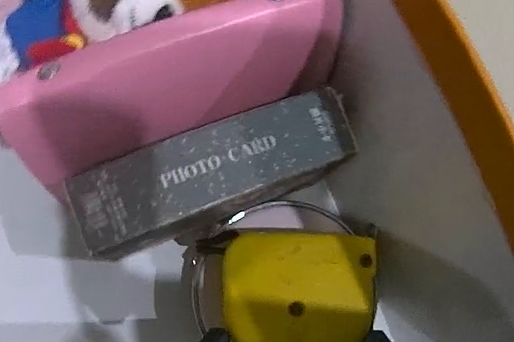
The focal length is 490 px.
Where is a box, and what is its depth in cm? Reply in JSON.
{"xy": [186, 183], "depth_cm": 14.5}
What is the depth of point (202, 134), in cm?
14.9
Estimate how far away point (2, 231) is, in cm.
15.9
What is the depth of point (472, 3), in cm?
23.6
